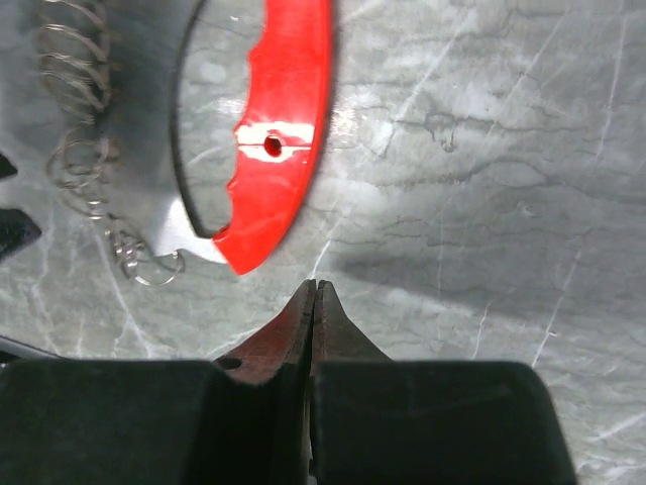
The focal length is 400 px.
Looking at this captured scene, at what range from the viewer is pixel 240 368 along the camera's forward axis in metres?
0.070

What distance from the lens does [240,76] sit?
0.131 m

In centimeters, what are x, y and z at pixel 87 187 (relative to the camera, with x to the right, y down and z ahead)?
(-11.1, -2.4, 18.0)

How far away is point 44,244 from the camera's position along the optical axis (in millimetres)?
212

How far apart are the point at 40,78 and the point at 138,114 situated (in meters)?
0.045

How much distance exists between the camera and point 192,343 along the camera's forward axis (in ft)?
0.719

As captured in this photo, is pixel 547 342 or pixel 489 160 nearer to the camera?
pixel 489 160

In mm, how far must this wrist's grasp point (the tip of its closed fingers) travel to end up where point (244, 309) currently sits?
57

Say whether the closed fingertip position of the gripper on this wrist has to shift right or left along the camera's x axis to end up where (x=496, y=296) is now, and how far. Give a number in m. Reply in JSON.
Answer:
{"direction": "right", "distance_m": 0.066}

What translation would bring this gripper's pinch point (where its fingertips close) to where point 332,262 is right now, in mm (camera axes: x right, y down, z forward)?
(6, -10, 11)

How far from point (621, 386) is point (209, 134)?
18.3cm

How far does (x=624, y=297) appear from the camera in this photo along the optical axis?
0.432 ft

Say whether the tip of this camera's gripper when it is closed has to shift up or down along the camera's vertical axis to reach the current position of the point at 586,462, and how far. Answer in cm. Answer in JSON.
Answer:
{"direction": "down", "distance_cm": 8.2}

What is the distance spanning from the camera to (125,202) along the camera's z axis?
0.178 metres

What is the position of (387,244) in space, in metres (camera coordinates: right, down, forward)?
(0.021, 0.001, 0.148)

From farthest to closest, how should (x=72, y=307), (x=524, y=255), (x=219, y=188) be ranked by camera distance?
(x=72, y=307) → (x=219, y=188) → (x=524, y=255)

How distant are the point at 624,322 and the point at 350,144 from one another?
0.113m

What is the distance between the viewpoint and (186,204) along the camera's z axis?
0.168 meters

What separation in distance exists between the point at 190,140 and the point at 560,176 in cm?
12.8

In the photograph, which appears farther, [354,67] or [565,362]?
[565,362]

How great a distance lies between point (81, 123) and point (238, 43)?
0.083 meters

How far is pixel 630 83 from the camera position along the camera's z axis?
10.1cm

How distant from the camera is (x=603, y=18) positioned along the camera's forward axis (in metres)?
0.096

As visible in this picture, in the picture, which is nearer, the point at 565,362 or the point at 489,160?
the point at 489,160

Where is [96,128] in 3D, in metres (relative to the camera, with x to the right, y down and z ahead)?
(-0.096, -0.046, 0.160)

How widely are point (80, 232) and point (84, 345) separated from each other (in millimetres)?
101

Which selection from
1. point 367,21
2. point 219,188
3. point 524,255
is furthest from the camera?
point 219,188
